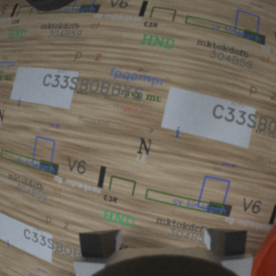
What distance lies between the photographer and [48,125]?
21.4 centimetres

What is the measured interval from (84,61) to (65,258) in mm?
211

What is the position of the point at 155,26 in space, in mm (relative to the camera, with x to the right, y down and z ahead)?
(15, -110, 198)

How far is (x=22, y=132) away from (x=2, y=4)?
19.5cm

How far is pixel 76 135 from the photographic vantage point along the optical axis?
209 mm

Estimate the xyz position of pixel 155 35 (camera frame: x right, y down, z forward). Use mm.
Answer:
(15, -100, 198)

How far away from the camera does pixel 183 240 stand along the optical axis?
0.630 feet

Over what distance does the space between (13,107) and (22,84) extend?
0.027 m

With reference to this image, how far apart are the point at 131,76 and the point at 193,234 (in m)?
0.161

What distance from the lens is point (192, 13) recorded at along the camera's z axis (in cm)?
19.3

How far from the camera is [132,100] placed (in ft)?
0.659

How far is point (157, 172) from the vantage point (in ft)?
0.645

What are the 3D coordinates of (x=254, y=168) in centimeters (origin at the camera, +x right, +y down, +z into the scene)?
(10.8, 2.6, 18.2)

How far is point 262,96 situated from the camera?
182mm

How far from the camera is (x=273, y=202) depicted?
178mm

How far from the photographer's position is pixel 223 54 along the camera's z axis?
188mm
